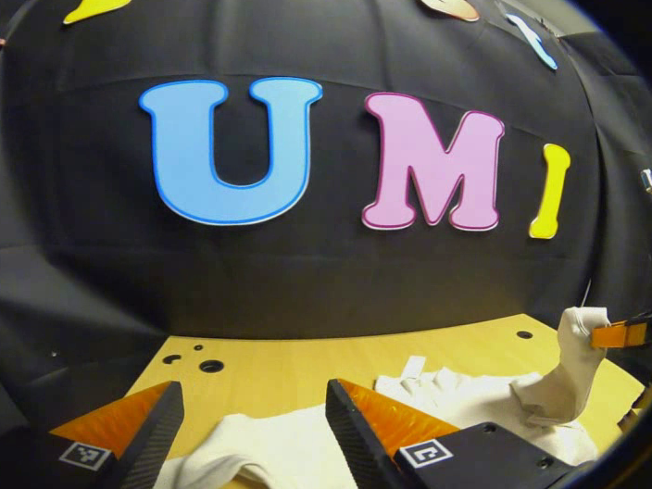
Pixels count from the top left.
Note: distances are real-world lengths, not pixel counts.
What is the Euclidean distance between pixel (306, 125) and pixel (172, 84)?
265 millimeters
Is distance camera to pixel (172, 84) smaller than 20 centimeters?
no
